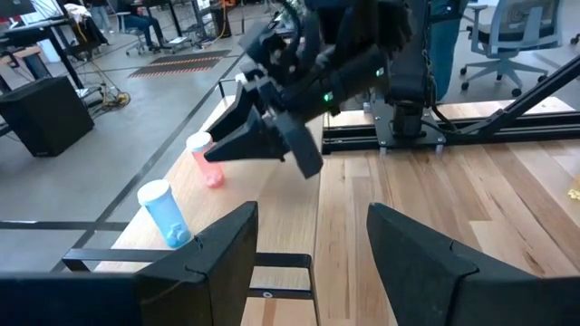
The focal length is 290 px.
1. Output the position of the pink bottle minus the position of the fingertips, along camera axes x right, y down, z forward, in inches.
-4.2, -1.7, 7.8
